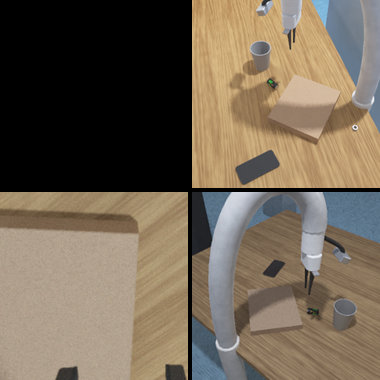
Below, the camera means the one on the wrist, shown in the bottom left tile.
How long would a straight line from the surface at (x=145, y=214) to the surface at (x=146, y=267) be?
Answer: Somewhere around 0.05 metres.
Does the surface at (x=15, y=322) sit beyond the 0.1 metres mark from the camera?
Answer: Yes.
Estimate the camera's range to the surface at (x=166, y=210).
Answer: Depth: 0.34 metres.
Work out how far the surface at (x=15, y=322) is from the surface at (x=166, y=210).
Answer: 0.15 metres or so.
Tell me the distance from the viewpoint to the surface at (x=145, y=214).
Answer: Roughly 0.34 metres from the viewpoint.
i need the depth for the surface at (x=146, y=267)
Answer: About 0.36 metres from the camera.
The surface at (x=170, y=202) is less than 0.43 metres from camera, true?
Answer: Yes.
